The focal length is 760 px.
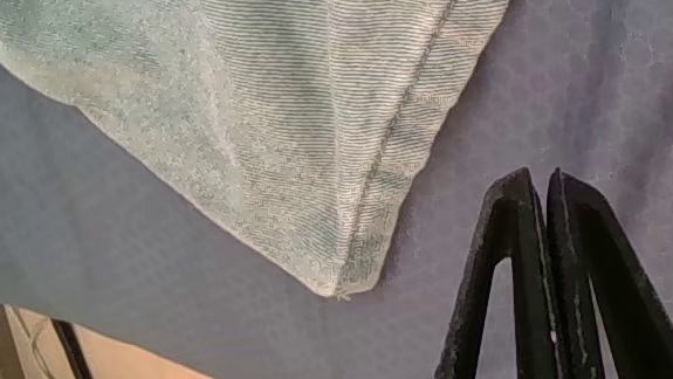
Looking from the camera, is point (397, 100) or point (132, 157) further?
point (132, 157)

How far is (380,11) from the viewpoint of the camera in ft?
0.74

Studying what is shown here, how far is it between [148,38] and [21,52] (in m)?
0.05

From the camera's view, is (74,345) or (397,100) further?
(74,345)

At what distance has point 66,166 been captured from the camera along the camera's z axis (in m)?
0.36

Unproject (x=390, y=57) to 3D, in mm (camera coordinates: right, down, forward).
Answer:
(17, -40, 230)

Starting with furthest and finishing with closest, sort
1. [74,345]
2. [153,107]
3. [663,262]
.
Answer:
[74,345] > [153,107] > [663,262]

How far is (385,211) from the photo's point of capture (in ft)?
0.85

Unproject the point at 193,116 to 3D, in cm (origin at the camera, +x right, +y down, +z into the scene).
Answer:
(-5.1, -2.7, 29.5)

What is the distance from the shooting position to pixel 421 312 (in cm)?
28.1

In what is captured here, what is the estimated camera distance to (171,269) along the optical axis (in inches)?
13.94

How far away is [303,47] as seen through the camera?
0.831 feet

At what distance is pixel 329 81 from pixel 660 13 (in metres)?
0.11

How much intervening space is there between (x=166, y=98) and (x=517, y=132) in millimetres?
138

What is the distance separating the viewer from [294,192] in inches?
10.92

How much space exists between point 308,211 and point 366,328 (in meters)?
0.06

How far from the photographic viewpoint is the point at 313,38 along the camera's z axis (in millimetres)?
250

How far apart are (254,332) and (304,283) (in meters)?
0.07

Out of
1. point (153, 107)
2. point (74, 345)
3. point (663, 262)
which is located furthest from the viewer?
point (74, 345)

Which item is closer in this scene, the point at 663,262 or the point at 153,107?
the point at 663,262

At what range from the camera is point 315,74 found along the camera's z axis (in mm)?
255

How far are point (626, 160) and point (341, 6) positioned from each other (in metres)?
0.10

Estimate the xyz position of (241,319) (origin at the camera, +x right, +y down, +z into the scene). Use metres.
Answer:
(-0.040, 0.057, 0.346)
